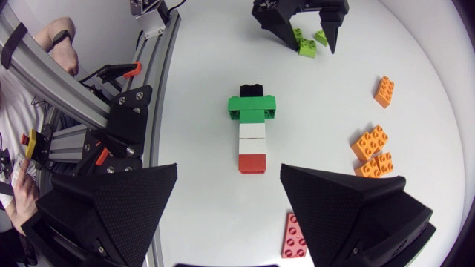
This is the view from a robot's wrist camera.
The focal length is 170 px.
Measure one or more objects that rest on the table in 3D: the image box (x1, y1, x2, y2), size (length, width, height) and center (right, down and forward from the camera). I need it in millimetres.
1. orange toy brick: [351, 132, 378, 162]; [37, 33, 23]; [186, 22, 197] mm
2. red toy brick: [238, 154, 266, 174]; [31, 21, 32]; [18, 40, 206] mm
3. stacked toy brick figure: [228, 85, 276, 174]; [116, 61, 32]; [15, -6, 223] mm

